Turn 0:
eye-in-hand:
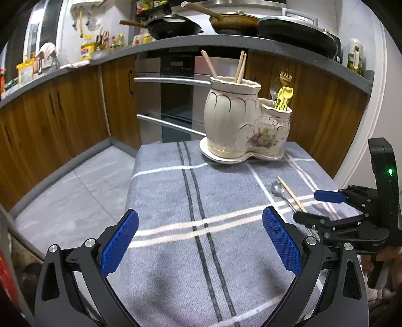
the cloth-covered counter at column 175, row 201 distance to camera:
21.4 cm
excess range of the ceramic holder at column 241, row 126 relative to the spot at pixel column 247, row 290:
10.4 cm
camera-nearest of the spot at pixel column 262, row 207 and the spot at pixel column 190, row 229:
the spot at pixel column 190, row 229
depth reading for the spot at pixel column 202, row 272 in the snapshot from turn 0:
13.8 cm
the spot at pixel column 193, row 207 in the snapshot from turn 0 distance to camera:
20.8 cm
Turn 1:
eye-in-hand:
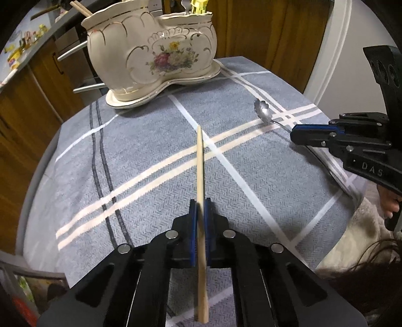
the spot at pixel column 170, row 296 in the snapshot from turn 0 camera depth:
11.2 cm
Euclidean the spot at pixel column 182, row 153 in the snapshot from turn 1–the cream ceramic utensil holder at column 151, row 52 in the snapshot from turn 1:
12.2 cm
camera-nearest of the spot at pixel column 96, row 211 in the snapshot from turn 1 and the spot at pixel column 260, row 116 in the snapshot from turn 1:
the spot at pixel column 96, row 211 in the snapshot from turn 1
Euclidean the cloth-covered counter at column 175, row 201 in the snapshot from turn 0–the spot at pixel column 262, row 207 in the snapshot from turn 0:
12.9 cm
